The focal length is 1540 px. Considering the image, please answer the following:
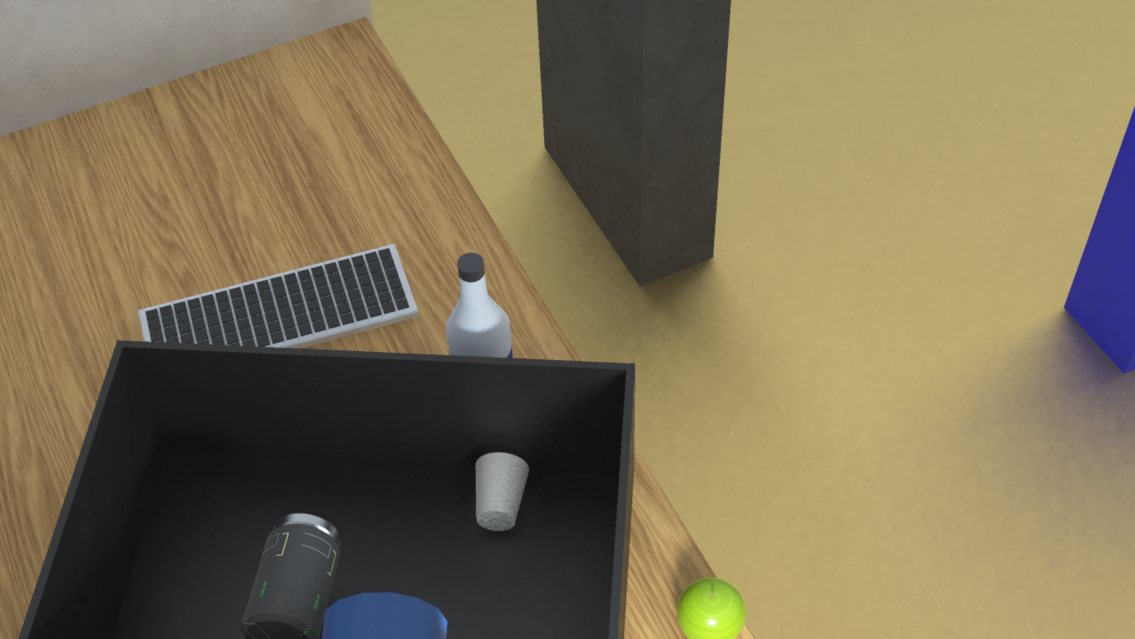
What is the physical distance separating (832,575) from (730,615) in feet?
3.326

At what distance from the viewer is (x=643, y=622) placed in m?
1.776

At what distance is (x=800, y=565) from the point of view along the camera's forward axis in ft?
8.821

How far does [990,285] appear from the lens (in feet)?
10.086

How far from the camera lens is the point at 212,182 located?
2240mm

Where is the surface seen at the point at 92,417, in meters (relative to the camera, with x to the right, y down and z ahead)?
(-0.529, 0.109, 1.710)

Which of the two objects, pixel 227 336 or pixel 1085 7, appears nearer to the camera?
pixel 227 336

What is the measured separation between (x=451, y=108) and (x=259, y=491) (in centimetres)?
169.1

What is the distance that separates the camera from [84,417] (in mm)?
1982

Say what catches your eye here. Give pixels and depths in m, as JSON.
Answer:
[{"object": "cup", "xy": [499, 490], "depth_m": 1.822}]

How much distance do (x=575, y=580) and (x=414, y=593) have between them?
18.9 centimetres

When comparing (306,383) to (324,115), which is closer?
(306,383)

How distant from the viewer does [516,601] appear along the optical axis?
179.4 cm

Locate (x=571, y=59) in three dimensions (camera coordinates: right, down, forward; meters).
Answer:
(0.007, -0.503, 2.970)

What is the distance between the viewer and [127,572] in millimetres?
1819

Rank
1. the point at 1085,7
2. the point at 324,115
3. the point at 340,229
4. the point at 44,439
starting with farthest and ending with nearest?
1. the point at 1085,7
2. the point at 324,115
3. the point at 340,229
4. the point at 44,439

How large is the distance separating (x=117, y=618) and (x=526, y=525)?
1.609 ft

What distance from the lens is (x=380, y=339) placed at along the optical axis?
2.049 meters
